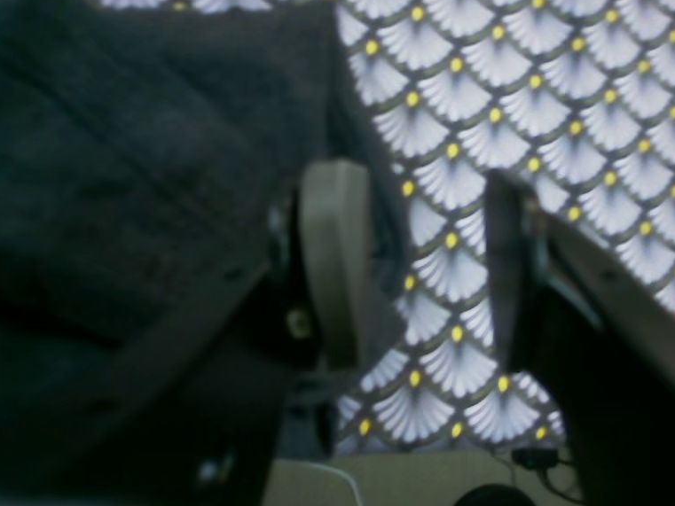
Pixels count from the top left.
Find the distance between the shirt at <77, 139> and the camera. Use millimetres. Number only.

170

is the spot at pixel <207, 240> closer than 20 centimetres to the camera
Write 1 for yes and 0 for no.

1

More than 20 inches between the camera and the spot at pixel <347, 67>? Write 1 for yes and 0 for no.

0

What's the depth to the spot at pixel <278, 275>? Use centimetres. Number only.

8.8

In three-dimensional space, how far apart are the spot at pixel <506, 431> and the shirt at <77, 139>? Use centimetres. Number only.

19.2

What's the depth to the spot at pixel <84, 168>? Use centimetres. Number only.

17.0

